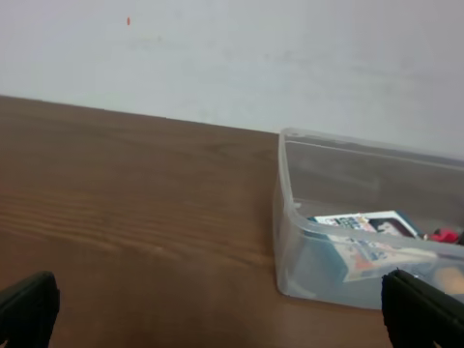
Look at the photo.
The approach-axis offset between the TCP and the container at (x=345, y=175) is 300 millimetres.
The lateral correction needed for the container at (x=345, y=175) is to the right.
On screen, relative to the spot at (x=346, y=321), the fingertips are higher.
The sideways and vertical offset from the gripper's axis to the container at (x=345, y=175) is 153 millimetres to the right and 111 millimetres down.
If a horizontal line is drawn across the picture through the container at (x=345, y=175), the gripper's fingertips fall below it.
